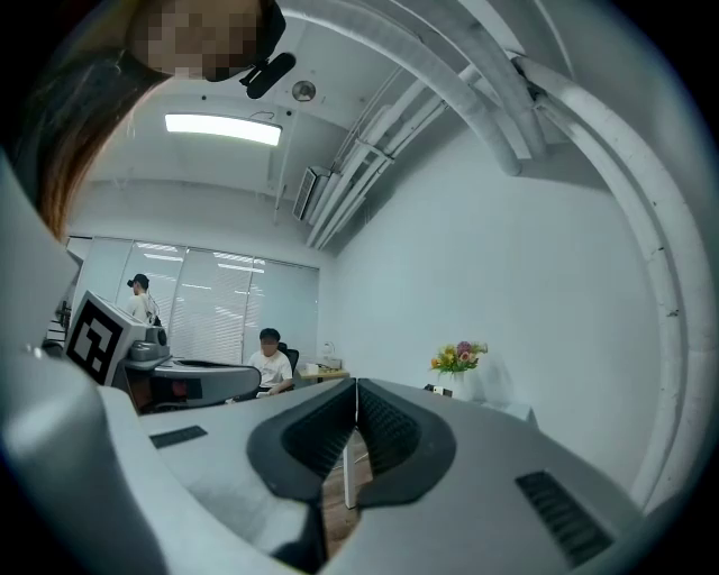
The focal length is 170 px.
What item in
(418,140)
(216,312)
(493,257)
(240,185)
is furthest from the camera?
(240,185)

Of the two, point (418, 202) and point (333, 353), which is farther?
point (333, 353)

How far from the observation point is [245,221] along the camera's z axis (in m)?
2.361

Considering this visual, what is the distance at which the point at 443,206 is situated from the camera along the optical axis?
3.705ft

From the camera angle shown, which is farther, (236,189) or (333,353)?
(236,189)

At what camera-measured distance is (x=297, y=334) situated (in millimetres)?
2374

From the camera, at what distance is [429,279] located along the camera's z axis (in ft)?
3.896

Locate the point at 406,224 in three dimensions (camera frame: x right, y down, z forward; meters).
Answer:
(0.434, -0.620, 1.489)

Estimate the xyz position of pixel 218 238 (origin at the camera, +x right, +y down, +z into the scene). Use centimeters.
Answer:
(-217.1, -80.0, 210.7)

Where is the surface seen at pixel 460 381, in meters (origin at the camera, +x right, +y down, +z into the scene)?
(0.476, 0.431, 0.678)

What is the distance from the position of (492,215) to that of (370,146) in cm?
117.4

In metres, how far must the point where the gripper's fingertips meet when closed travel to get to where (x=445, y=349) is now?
0.808

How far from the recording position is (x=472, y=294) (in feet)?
2.899

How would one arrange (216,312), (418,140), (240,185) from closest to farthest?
1. (418,140)
2. (216,312)
3. (240,185)

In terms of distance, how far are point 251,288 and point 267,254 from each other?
1.954ft

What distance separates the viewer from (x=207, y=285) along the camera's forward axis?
1924mm

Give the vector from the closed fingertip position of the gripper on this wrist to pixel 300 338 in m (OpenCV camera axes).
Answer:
(-0.864, 0.658, 2.270)

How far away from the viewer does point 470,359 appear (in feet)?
2.025

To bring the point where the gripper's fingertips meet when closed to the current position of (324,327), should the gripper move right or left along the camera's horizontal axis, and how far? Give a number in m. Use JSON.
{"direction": "left", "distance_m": 0.546}

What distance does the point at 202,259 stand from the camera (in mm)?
1950

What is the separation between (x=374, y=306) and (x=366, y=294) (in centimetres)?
21.6

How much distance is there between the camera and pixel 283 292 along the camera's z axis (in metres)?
2.449

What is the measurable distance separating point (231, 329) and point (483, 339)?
8.886 ft

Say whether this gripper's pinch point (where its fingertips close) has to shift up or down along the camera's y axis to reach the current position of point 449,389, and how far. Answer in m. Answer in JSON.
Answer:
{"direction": "down", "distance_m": 0.561}

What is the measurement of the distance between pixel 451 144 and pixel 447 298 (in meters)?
1.294

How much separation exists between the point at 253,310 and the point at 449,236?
249.3 cm

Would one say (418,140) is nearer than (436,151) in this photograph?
No
